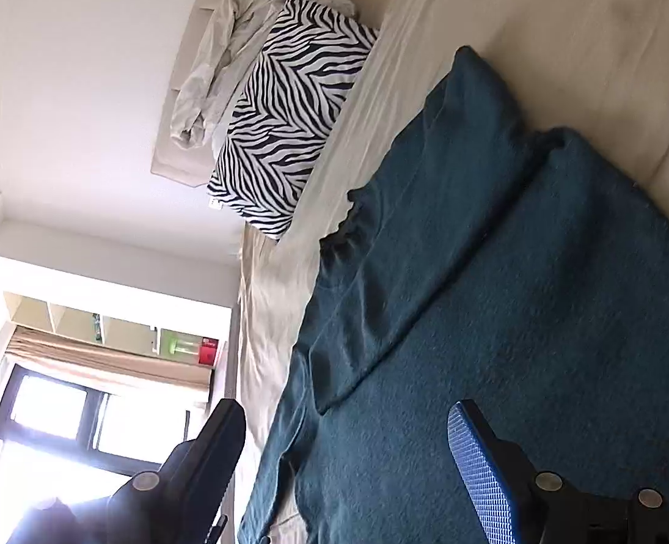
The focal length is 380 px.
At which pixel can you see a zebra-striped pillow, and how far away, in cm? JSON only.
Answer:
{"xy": [288, 117], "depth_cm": 76.3}

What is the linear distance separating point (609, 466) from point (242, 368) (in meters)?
0.967

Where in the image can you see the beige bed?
(661,37)

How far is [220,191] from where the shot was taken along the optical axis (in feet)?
3.128

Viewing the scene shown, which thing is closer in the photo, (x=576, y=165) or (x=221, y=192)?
(x=576, y=165)

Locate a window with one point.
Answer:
(68, 441)

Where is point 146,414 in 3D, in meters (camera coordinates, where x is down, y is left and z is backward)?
(1.018, 1.403, -2.408)

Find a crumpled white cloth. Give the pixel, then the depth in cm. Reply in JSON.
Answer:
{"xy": [227, 43], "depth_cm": 81.5}

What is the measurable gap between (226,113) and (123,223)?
1.628m

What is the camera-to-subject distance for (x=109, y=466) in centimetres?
200.0

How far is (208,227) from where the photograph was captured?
2.272m

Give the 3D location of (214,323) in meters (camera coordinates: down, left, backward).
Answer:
(0.316, 0.770, -2.323)

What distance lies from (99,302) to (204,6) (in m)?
1.819

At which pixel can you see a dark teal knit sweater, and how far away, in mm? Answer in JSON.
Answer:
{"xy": [539, 343], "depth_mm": 147}

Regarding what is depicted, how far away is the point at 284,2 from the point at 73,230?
217.6 centimetres

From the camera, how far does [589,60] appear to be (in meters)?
0.153

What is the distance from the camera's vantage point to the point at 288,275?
724 millimetres

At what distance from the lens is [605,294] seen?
118mm

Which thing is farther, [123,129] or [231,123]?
[123,129]

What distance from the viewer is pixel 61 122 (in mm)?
1628

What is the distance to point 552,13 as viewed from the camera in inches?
7.08

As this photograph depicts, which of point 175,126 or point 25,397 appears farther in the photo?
point 25,397
